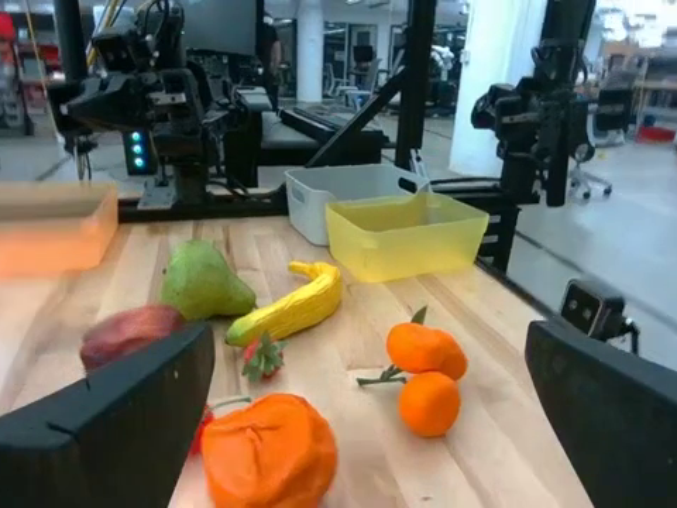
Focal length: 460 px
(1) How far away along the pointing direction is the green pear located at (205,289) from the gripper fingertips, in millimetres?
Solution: The green pear located at (205,289) is 292 mm ahead.
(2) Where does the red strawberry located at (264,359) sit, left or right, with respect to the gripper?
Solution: Looks like left.
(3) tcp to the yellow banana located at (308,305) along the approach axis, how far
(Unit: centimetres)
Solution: About 29.8 cm, forward only.
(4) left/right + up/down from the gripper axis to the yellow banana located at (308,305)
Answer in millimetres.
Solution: To center the yellow banana located at (308,305) on the tool axis, the gripper moves 35 mm left and 136 mm down.
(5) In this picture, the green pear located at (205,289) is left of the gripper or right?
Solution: Pretty sure it's left.
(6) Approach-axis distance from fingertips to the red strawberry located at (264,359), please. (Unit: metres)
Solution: 0.211 m more.
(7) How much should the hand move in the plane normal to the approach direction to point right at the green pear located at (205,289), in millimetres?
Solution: The in-plane displacement from the gripper axis to the green pear located at (205,289) amounts to 130 mm left and 117 mm down.
